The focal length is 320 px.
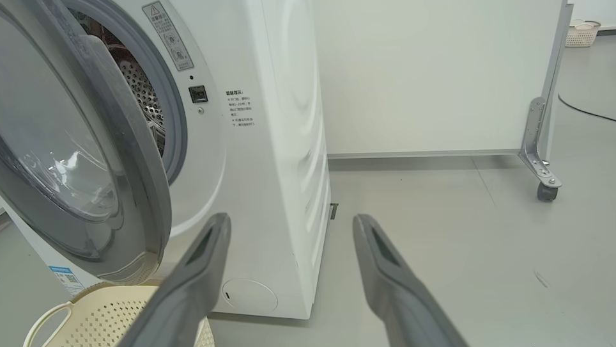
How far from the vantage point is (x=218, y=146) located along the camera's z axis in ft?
1.46

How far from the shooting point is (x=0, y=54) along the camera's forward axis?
17.15 inches

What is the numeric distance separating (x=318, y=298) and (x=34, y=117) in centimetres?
63.4

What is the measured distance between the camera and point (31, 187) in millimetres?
496

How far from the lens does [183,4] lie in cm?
35.6

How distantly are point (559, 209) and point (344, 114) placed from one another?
0.64 meters

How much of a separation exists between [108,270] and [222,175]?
22.2 cm

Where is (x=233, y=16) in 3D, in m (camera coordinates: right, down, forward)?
(-0.081, -0.166, 0.357)

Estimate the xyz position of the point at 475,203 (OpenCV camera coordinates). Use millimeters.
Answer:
(473, 88, 939)

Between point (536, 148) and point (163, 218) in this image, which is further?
point (536, 148)

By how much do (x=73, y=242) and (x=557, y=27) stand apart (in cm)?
115.5

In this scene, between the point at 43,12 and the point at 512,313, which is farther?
the point at 512,313

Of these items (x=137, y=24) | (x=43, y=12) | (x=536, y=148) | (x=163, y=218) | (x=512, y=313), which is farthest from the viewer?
(x=536, y=148)

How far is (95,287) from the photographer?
1.835 ft

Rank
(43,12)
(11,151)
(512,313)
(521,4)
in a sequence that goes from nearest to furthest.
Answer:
(43,12), (11,151), (512,313), (521,4)

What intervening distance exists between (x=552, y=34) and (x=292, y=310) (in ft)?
2.97

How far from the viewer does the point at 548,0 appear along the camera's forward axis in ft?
2.70

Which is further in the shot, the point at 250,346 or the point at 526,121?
the point at 526,121

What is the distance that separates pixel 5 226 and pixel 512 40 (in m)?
1.79

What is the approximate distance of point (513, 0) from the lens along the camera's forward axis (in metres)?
0.83

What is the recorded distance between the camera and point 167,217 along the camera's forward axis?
32.6 cm

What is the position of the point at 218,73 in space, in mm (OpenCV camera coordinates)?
(-107, -118, 386)

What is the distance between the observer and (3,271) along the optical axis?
0.87m
